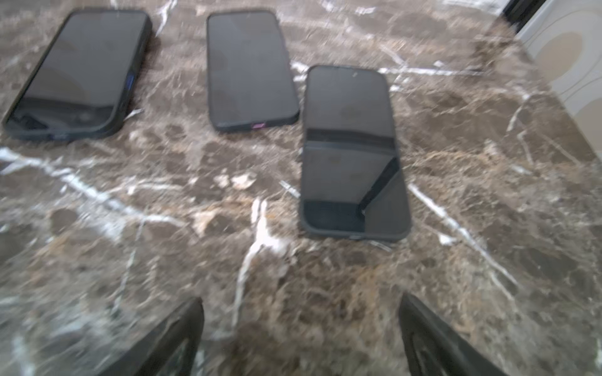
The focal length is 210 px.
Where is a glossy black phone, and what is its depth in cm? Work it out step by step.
Position in the image: (352, 146)
Edge pixels: (302, 151), (398, 155)
Size in the image = √((398 - 302)² + (155 - 151)²) = 96 px
Actual size ≈ 7.1 cm
Distance from the camera = focal length · actual size / size in the image = 210 · 7.1 / 96 = 15.5 cm
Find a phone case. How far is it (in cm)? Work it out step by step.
Position in the image: (249, 68)
Edge pixels: (206, 73), (290, 66)
Size in the image = √((290 - 206)² + (73 - 66)²) = 84 px
Actual size ≈ 7.5 cm
Distance from the camera = focal length · actual size / size in the image = 210 · 7.5 / 84 = 18.8 cm
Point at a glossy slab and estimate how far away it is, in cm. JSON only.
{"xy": [81, 71], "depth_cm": 18.1}
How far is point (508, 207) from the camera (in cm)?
15.6
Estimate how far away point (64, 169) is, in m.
0.15
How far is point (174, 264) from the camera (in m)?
0.12
